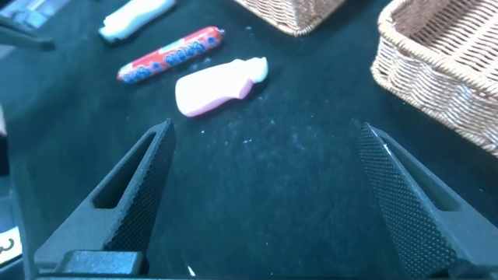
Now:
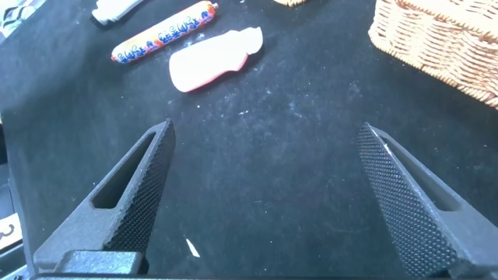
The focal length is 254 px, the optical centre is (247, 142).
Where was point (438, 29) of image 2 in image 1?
[437, 78]
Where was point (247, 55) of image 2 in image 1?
[252, 83]
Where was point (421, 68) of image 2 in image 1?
[420, 108]
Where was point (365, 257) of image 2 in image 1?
out of view
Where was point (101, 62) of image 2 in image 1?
[107, 80]
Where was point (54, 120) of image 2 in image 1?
[59, 137]
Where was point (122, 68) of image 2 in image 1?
[128, 88]
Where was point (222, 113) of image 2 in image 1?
[226, 141]
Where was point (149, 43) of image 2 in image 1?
[155, 65]
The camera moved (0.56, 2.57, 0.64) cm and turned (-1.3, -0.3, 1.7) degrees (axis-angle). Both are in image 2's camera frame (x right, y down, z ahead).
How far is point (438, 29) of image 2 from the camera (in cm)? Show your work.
In image 1: (437, 78)
Lens distortion: small
Corrected for the turn = (437, 78) rotated by (1.3, 0.3, -1.7) degrees = (438, 66)
Disparity in y = 66 - 29 = 37 px
Pixels from centre = 66 - 142 = -76 px
Depth = (focal length * move down - pixels from centre * move ahead) / disparity = (254 * 2.57 - (-76) * 0.64) / 37 = (652.78 - (-48.64)) / 37 = 701.42 / 37 = 19.0 cm
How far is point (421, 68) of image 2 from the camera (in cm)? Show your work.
In image 1: (420, 108)
Lens distortion: small
Corrected for the turn = (420, 108) rotated by (1.3, 0.3, -1.7) degrees = (421, 97)
Disparity in y = 97 - 68 = 29 px
Pixels from centre = 97 - 142 = -45 px
Depth = (focal length * move down - pixels from centre * move ahead) / disparity = (254 * 2.57 - (-45) * 0.64) / 29 = (652.78 - (-28.8)) / 29 = 681.58 / 29 = 23.5 cm
